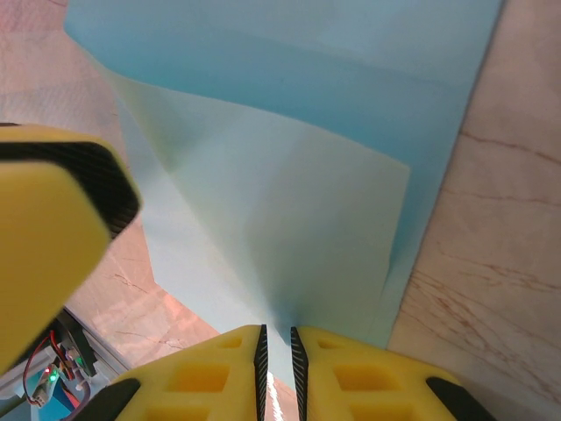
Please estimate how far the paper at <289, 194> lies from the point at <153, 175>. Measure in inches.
I'd say 2 inches.
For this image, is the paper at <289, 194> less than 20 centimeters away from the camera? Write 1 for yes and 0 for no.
1
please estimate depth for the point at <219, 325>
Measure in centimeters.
About 12 centimeters from the camera.
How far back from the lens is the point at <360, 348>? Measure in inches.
About 3 inches from the camera.
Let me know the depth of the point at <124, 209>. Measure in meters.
The point at <124, 209> sits about 0.06 meters away.
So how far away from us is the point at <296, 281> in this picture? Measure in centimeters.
8 centimeters.
